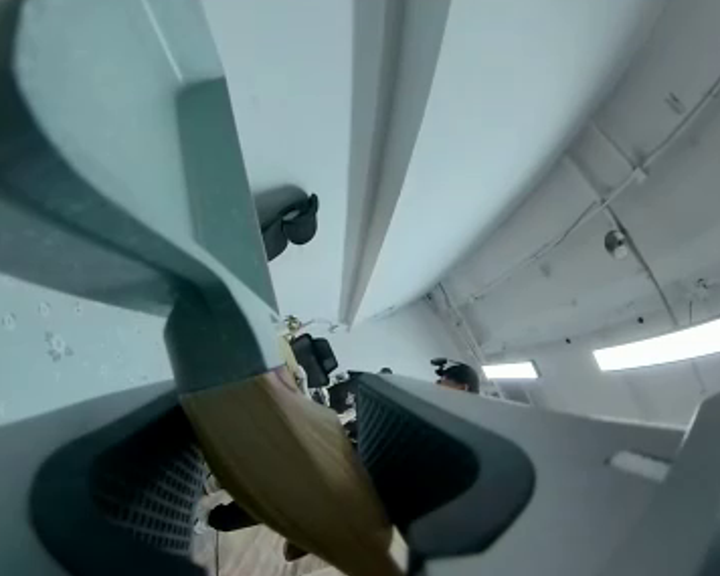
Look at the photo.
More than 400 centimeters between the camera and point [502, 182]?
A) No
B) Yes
A)
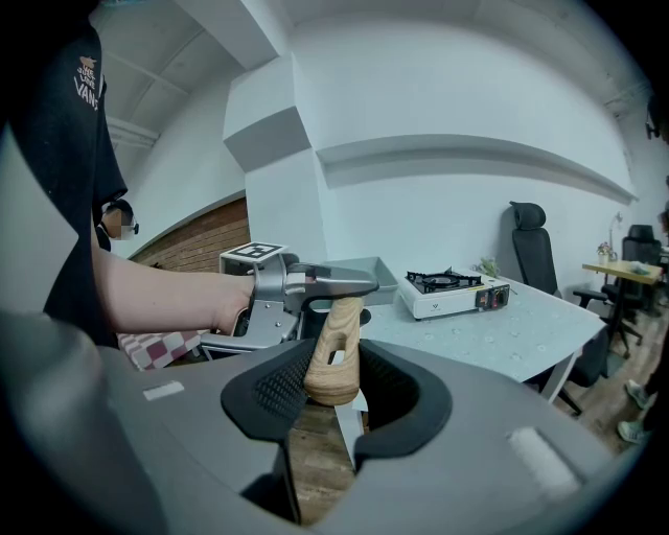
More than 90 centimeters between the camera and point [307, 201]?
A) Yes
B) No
B)
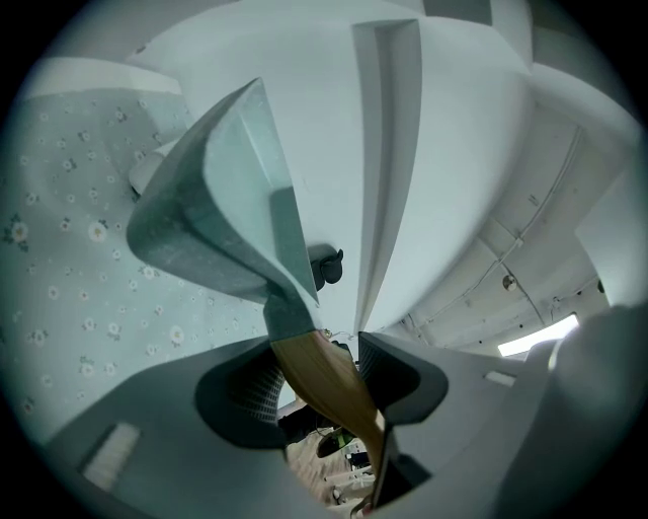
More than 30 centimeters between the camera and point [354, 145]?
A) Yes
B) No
A)
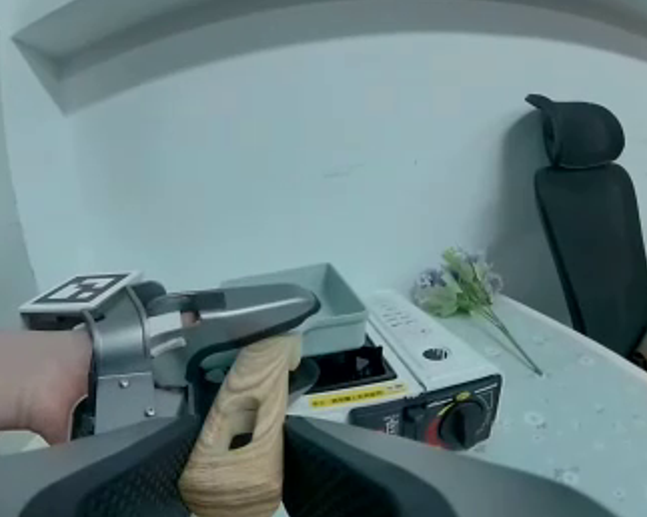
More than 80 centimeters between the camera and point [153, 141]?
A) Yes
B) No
B)
